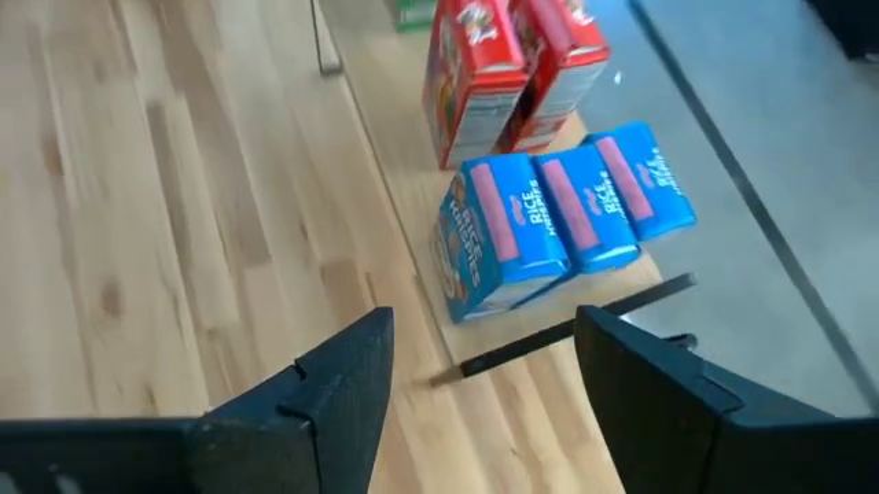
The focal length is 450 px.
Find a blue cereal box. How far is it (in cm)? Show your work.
Location: (654, 199)
Endpoints: (614, 130), (667, 231)
Apparent span = √((667 − 614)² + (231 − 130)²) = 114 px
Physical span ≈ 6.7 cm
Depth = focal length × physical span ÷ apparent span = 450 × 6.7 ÷ 114 = 26.4 cm
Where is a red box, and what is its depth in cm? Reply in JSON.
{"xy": [566, 50], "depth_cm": 28.2}
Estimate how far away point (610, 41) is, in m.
1.86
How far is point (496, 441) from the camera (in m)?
0.45
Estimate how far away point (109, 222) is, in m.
0.46
